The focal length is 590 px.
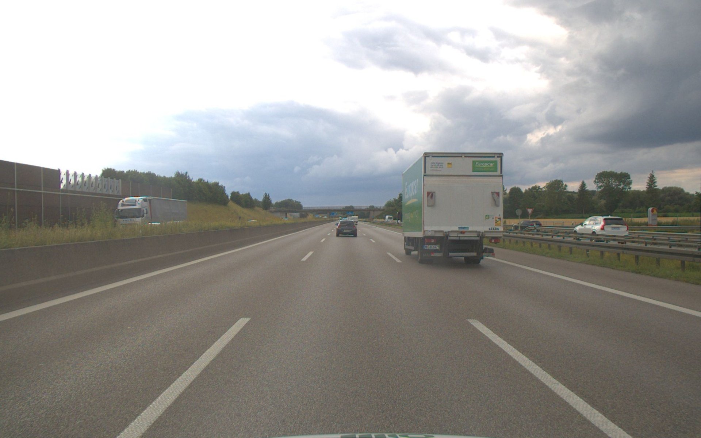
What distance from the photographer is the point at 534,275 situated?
16157 millimetres

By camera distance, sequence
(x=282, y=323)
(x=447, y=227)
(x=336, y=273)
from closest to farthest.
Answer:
(x=282, y=323), (x=336, y=273), (x=447, y=227)

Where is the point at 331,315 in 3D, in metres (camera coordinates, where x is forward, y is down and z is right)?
(9.37, 1.51, -0.40)

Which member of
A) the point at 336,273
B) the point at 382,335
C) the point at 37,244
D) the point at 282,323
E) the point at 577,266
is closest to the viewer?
the point at 382,335

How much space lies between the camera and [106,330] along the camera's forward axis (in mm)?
7952

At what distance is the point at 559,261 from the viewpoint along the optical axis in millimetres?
21990

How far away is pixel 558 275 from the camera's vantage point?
16197 mm

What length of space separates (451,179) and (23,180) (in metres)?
54.6

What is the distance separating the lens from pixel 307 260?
21115mm

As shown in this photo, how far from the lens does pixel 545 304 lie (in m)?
10.6

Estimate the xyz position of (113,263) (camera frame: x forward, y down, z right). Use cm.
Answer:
(1494, 115, -616)

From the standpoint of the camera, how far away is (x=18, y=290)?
10497mm

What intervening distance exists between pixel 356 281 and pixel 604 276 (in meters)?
6.88

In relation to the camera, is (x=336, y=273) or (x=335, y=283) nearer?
(x=335, y=283)

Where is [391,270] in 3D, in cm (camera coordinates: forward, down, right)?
(1748, 155, 106)

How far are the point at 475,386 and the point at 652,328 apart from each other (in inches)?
160

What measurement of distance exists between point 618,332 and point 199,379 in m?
5.57

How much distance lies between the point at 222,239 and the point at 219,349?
22070mm

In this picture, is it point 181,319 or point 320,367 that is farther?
point 181,319

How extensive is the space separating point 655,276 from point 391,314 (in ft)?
33.2

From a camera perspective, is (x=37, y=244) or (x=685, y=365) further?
(x=37, y=244)

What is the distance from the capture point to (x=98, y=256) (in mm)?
14131

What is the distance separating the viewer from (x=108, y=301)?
10701mm
